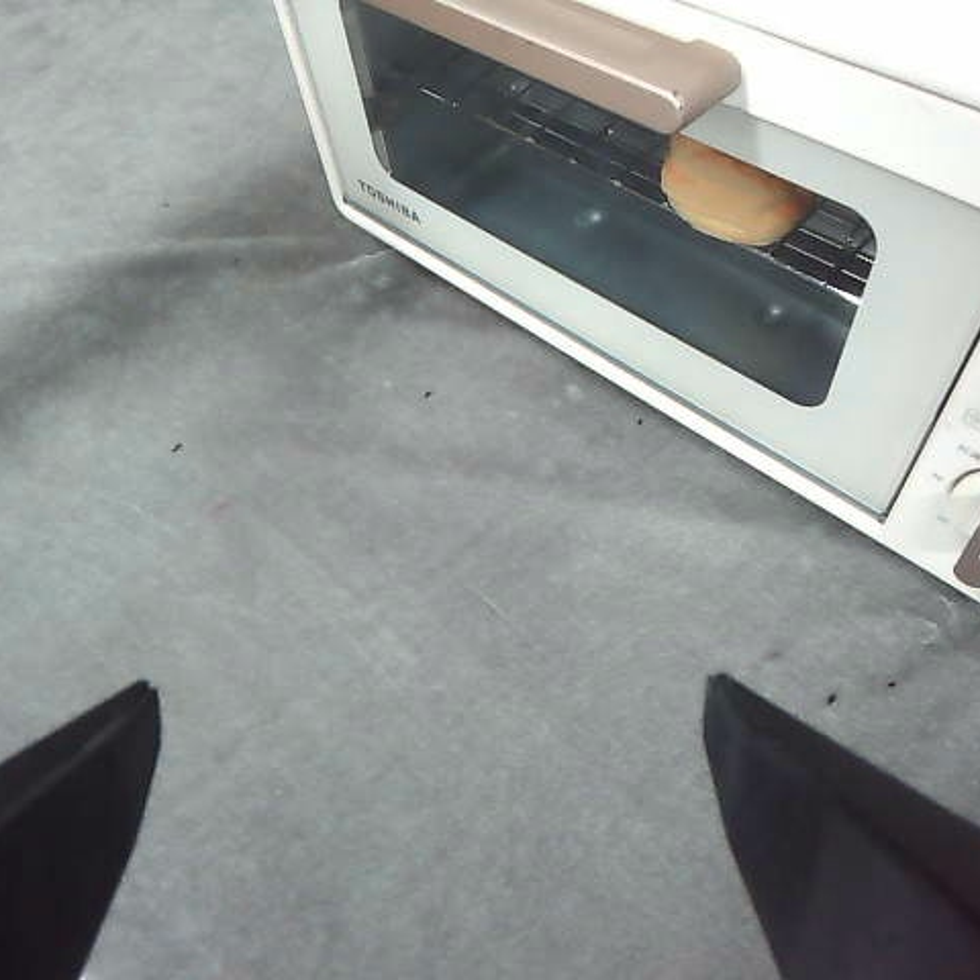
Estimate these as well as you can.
Prompt: aligned with the handle at column 656, row 80 within 5 cm?
Response: no

Prompt: how much do we translate the arm in the plane at right angles to the fingers to target the bread at column 729, row 199
I need it in centimeters.
Response: It needs 9.6 cm to the right and 5.1 cm up.

Prompt: State the gripper-frame displacement from the fingertips to the oven at column 901, row 295. I need it in centimeters.
Response: Shift 13.0 cm to the right, 2.9 cm up and 15.4 cm forward.

Prompt: How far must the jaws travel forward to reach the level of the bread at column 729, row 199? I need it in centimeters.
Response: I'd say 20.8 cm.

Prompt: What's the depth of the handle at column 656, row 80 in this frame? I need it in centimeters.
Response: The handle at column 656, row 80 sits about 23.5 cm away.

